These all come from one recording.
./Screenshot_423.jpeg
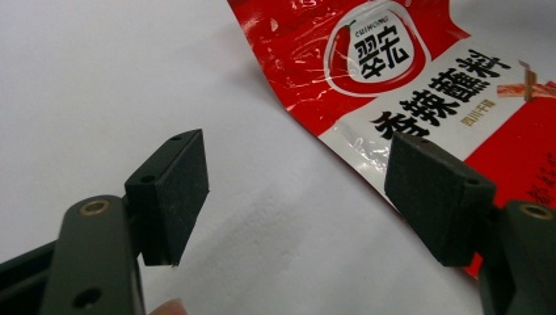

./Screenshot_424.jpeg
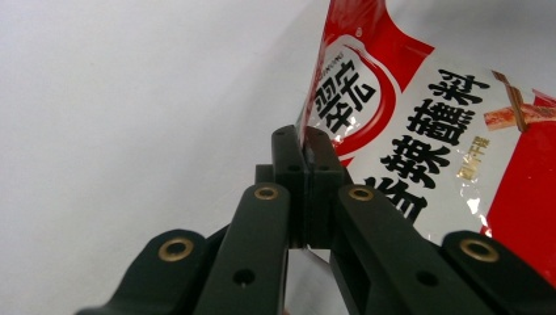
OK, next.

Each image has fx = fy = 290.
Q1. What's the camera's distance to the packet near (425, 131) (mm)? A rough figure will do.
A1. 144 mm

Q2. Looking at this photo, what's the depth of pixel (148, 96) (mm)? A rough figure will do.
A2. 171 mm

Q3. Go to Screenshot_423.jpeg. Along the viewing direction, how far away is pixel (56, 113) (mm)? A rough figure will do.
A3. 161 mm

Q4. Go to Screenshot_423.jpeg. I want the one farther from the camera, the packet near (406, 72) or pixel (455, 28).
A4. pixel (455, 28)

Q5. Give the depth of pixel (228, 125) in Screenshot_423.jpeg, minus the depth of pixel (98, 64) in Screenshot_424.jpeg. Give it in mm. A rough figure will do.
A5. -26 mm

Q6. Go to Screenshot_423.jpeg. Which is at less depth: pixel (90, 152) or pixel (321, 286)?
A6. pixel (321, 286)

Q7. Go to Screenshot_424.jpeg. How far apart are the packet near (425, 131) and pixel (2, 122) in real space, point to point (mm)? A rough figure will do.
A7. 236 mm

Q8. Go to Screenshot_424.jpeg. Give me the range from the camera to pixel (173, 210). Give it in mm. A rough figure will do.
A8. 134 mm

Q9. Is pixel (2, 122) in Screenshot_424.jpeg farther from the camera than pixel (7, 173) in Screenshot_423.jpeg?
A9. yes

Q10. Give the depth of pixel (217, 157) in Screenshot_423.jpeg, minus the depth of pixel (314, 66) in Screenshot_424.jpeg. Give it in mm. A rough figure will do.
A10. -32 mm

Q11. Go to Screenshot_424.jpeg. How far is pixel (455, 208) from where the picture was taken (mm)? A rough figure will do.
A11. 118 mm

